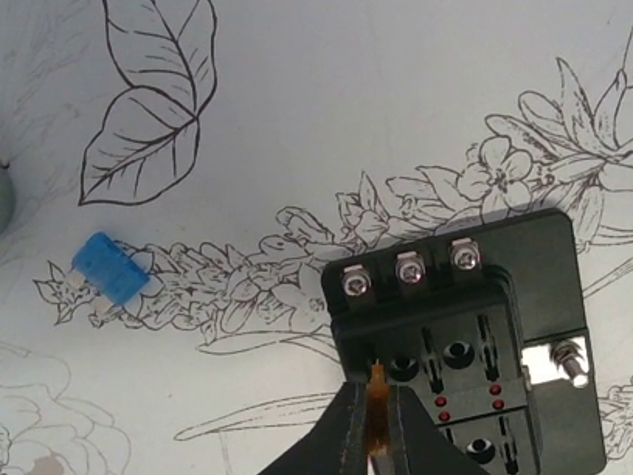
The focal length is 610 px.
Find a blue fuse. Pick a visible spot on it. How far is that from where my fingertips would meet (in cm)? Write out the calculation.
Where the fingertips would meet: at (359, 396), depth ≈ 15.0 cm
Blue fuse: at (100, 260), depth ≈ 17.0 cm
Ahead = object depth - fingertip depth = 17.0 - 15.0 = 2.0 cm
Right of the fingertips ≈ -7.4 cm
Down from the fingertips ≈ -3.6 cm
Total distance = √(ahead² + right² + down²) = √(2.0² + (-7.4)² + (-3.6)²) = 8.5 cm
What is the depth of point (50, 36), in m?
0.153
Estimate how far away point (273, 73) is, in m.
0.156
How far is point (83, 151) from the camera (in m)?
0.163
